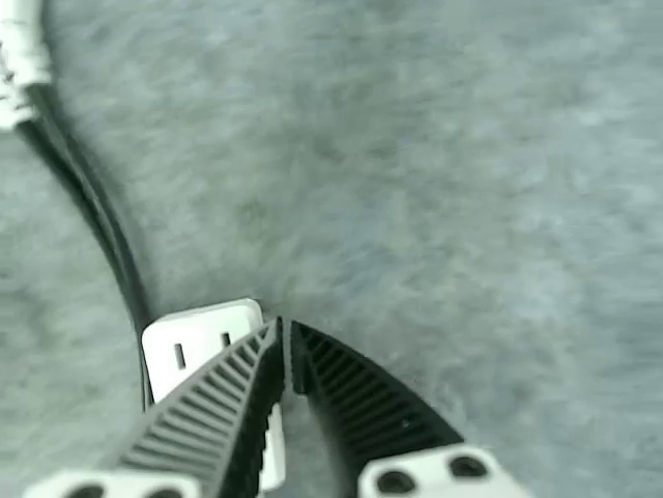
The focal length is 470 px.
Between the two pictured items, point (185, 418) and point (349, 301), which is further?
point (349, 301)

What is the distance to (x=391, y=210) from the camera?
14.0cm

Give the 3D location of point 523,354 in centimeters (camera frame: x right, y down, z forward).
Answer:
(6.3, 3.4, 14.8)

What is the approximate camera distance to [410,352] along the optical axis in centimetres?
14.6

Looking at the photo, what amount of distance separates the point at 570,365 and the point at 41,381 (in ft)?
0.535

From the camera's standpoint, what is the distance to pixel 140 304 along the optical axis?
0.457 ft

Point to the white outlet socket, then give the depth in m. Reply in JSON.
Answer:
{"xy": [202, 340], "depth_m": 0.131}

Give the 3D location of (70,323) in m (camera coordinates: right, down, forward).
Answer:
(-0.074, 0.023, 0.141)

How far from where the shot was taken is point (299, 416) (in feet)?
0.472

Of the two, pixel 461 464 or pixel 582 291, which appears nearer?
pixel 461 464

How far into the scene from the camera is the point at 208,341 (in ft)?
0.431

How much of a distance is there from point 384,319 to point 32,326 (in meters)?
0.105

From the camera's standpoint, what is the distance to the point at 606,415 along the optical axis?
6.00 inches

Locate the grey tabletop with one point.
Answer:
(466, 156)

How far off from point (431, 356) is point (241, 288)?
6.2 centimetres

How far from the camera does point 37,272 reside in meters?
0.138

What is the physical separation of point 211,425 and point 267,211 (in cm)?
6.8

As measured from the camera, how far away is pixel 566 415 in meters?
0.152
